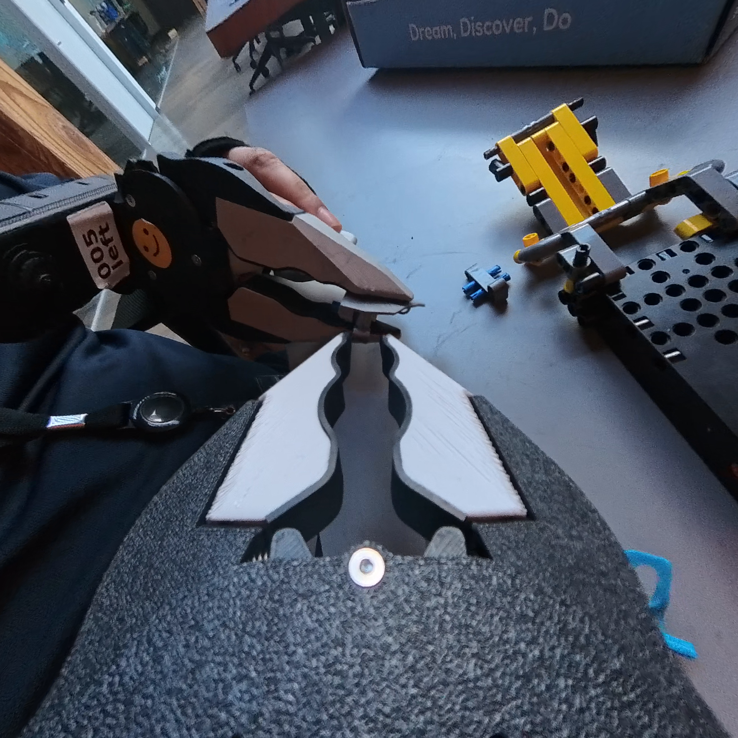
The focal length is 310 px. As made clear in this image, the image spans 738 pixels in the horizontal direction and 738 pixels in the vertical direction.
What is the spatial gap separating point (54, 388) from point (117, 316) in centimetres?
25.3

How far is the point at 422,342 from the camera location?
0.186 metres

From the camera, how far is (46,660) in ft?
0.434

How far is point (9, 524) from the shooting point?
0.469ft

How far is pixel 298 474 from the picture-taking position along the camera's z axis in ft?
0.235

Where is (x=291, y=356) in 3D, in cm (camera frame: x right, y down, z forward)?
(-5.6, -0.9, 22.4)

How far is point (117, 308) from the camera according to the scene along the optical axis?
39.9cm

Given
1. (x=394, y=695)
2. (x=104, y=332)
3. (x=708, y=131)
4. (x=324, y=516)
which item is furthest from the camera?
(x=104, y=332)

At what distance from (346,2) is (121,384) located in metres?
0.418

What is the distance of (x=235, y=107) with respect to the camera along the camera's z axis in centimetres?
284.8

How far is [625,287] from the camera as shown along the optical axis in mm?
130

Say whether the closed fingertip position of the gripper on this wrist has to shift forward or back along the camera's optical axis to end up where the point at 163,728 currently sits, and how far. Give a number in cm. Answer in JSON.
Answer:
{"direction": "back", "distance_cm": 11.6}

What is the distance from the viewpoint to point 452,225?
0.217m

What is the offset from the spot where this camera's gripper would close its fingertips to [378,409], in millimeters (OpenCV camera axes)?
(6, 38, 26)

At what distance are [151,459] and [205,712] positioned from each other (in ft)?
0.568

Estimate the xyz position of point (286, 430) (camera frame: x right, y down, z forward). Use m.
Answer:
(-0.022, 0.017, 0.084)

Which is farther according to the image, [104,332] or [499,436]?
[104,332]

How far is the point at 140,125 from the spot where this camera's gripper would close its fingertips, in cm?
513.2

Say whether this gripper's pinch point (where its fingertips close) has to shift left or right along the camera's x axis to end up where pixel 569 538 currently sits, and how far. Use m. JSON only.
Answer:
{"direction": "right", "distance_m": 0.039}

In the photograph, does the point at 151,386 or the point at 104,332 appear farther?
the point at 104,332

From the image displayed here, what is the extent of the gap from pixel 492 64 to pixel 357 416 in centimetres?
32.4

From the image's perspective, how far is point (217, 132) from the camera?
2.758 metres

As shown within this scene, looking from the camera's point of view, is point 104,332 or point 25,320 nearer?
point 25,320

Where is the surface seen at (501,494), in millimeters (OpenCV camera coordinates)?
(29, 28, 68)

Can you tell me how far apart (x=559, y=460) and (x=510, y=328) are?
0.233ft

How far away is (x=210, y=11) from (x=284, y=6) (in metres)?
0.207

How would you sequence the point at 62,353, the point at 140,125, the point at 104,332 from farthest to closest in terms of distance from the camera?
the point at 140,125 → the point at 104,332 → the point at 62,353
